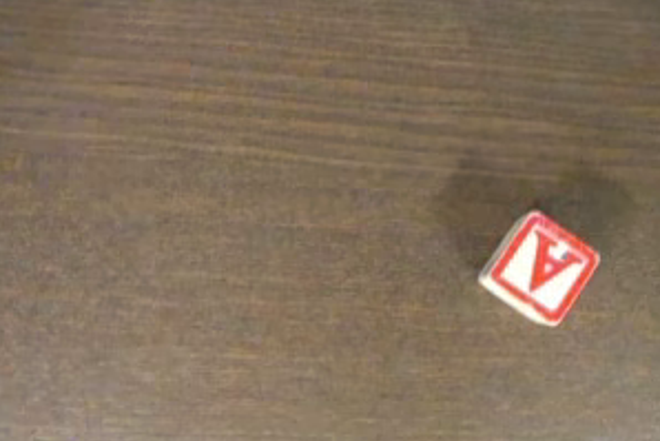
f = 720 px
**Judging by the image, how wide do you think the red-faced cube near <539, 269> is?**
3.1 cm

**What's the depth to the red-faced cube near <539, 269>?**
25.1 cm

